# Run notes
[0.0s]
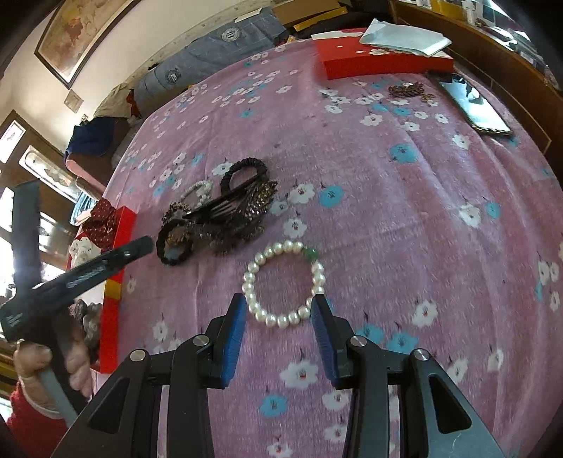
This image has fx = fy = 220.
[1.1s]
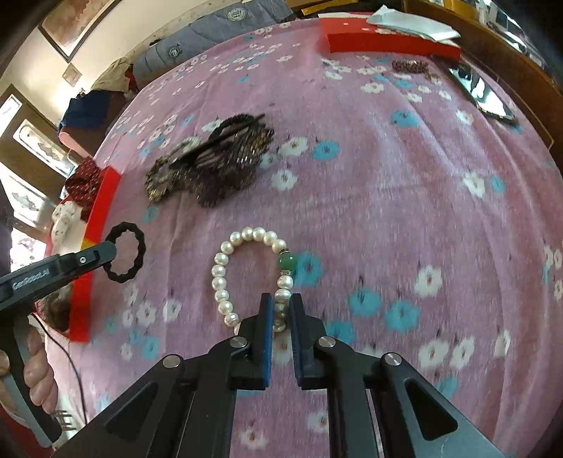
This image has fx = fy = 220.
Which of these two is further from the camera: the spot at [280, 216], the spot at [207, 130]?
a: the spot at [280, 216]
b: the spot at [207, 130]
b
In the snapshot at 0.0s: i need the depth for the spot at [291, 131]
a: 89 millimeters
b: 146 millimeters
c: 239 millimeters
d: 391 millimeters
c
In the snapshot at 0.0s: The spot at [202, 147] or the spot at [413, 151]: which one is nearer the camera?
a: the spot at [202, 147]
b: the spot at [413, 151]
b
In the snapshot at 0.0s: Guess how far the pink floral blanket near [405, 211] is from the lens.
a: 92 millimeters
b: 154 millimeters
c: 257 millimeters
b
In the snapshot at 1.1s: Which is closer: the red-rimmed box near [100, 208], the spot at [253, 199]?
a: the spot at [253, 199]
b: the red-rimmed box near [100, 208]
a
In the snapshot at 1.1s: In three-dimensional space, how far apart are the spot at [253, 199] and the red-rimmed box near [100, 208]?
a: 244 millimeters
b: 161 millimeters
a
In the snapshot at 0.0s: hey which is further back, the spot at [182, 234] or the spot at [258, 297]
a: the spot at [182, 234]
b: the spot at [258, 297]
a
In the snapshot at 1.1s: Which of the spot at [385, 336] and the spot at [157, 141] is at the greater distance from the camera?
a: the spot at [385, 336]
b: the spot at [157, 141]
b
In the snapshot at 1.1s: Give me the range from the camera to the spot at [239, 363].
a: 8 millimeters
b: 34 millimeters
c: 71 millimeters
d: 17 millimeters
c
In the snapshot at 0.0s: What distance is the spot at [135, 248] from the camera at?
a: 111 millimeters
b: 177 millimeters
b
